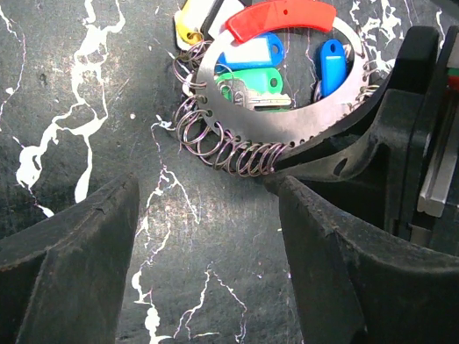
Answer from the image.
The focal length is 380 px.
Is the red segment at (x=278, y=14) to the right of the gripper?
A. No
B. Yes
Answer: B.
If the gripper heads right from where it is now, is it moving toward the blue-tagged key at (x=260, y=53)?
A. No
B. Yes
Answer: B.
